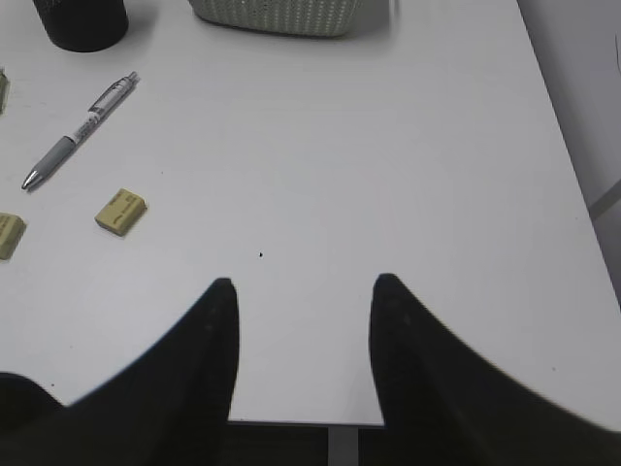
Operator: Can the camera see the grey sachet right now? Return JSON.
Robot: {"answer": false}
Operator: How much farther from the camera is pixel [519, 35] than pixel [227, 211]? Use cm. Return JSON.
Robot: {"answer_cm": 14.8}
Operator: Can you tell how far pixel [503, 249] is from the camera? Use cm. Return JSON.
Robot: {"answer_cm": 37.9}
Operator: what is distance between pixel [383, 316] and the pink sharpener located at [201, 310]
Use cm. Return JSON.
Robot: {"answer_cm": null}
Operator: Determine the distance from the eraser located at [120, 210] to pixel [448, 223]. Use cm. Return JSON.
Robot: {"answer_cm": 25.4}
